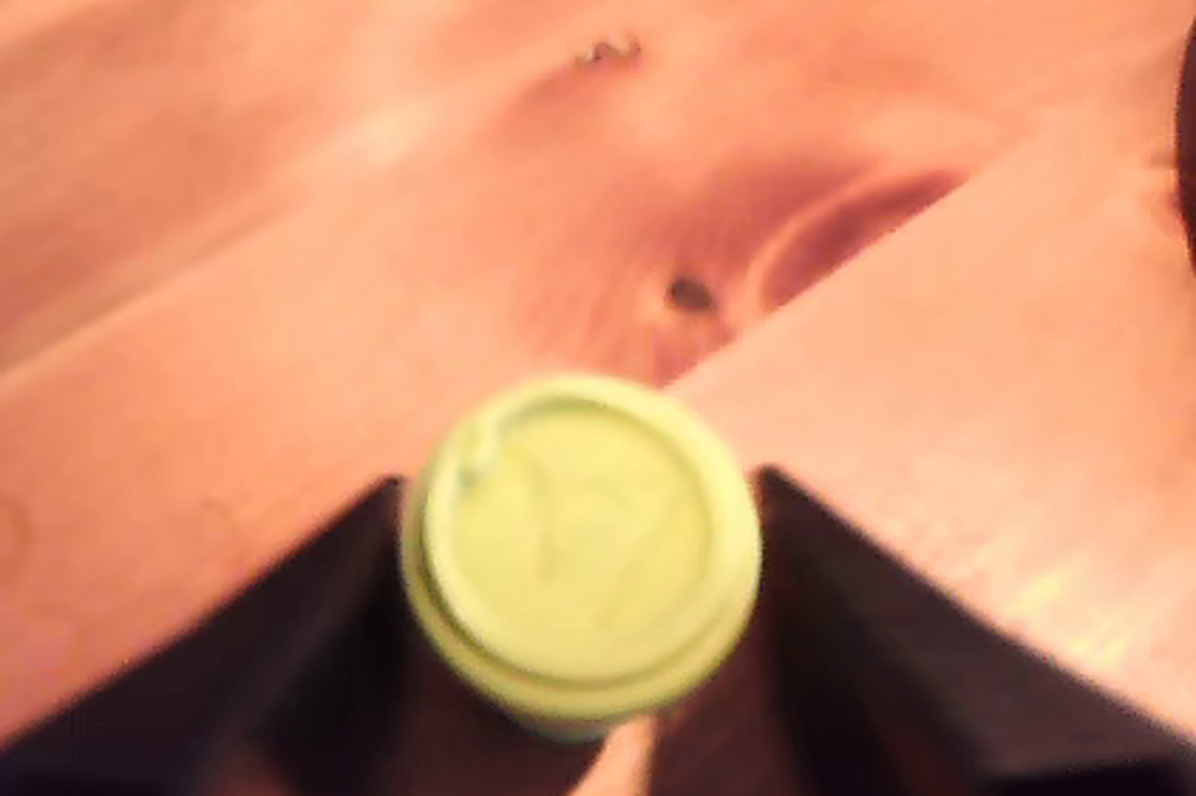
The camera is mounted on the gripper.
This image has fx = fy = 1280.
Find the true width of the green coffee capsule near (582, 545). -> 2.9 cm.
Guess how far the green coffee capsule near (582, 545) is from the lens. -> 10.7 cm.
